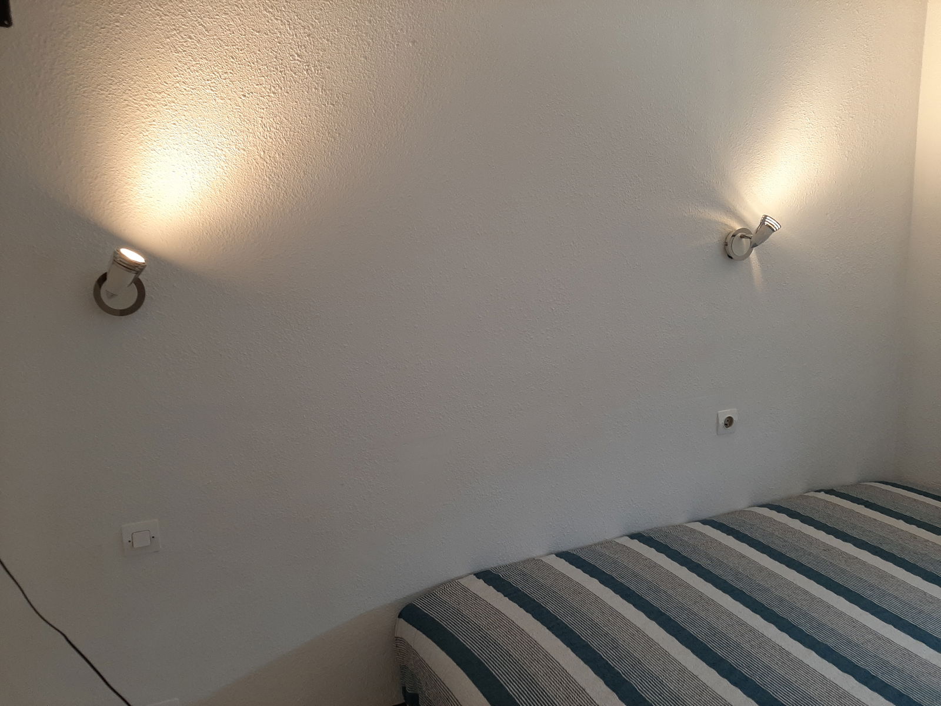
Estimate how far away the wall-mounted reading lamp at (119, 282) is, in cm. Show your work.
Edges: (119, 248), (119, 316)
True span ≈ 15.2 cm
Span in pixels = 316 - 248 = 68 px
Focal length ≈ 710 px
Depth = focal length × true span / span in pixels = 710 × 15.2 / 68 = 158.7 cm
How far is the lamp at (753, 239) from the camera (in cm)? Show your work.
Edges: (726, 255), (770, 216)
True span ≈ 18.6 cm
Span in pixels = √((770 - 726)² + (255 - 216)²) = 59 px
Depth = focal length × true span / span in pixels = 710 × 18.6 / 59 = 223.8 cm
